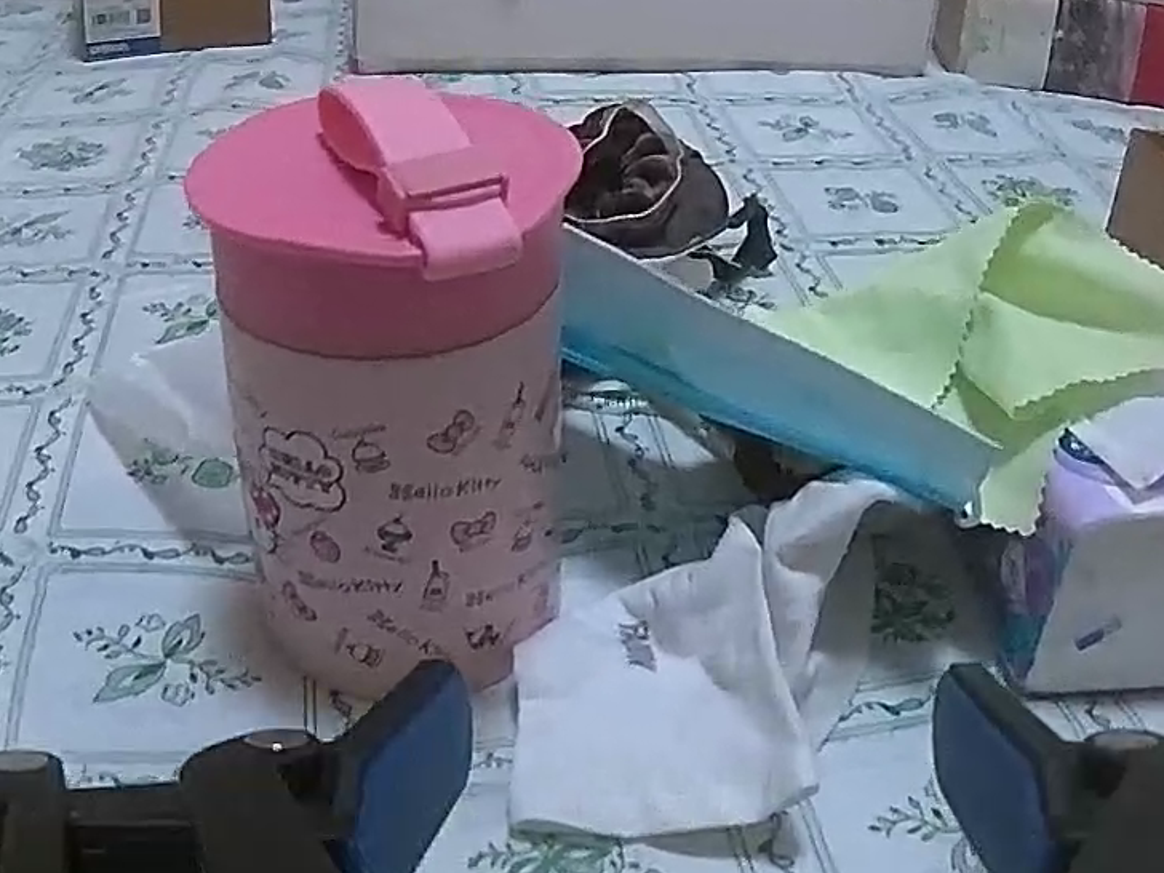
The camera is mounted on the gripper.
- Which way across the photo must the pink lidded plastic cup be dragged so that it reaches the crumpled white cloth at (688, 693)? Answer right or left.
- Right.
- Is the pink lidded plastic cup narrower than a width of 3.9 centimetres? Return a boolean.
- False
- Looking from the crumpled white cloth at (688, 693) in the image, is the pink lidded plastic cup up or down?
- Up.
